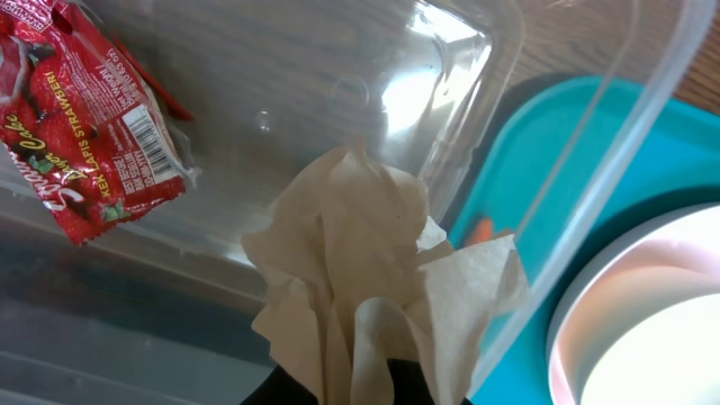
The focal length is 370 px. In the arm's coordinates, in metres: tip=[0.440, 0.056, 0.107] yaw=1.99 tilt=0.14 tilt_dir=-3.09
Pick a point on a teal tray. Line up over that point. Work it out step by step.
Teal tray: pixel (671, 179)
Going straight down, the gripper lands at: (349, 201)
Gap right in the image ≈ 0.179 m
Gap up in the image ≈ 0.011 m
Image right, in the arm's axes = (cos(yaw), sin(yaw)) = (cos(1.99), sin(1.99)) = (-0.407, 0.913)
Image up, in the arm's axes = (-sin(yaw), cos(yaw)) = (-0.913, -0.407)
Move = gap right × image right + gap up × image up = 0.179 × (-0.407, 0.913) + 0.011 × (-0.913, -0.407) = (-0.083, 0.159) m
Goal = tip + move = (0.440, 0.056) + (-0.083, 0.159) = (0.357, 0.215) m
Length of the move = √((-0.083)² + 0.159²) = 0.179 m
Lined up already (within 0.02 m)? 0.179 ≥ 0.02, so no
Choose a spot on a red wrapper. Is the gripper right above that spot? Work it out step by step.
Red wrapper: pixel (83, 135)
Going straight down, the gripper lands at: (349, 201)
Gap right in the image ≈ -0.117 m
Gap up in the image ≈ 0.039 m
Image right, in the arm's axes = (cos(yaw), sin(yaw)) = (cos(1.99), sin(1.99)) = (-0.407, 0.913)
Image up, in the arm's axes = (-sin(yaw), cos(yaw)) = (-0.913, -0.407)
Move = gap right × image right + gap up × image up = -0.117 × (-0.407, 0.913) + 0.039 × (-0.913, -0.407) = (0.012, -0.123) m
Goal = tip + move = (0.440, 0.056) + (0.012, -0.123) = (0.452, -0.067) m
Length of the move = √(0.012² + (-0.123)²) = 0.124 m
Lined up (within 0.02 m)? 0.124 ≥ 0.02, so no
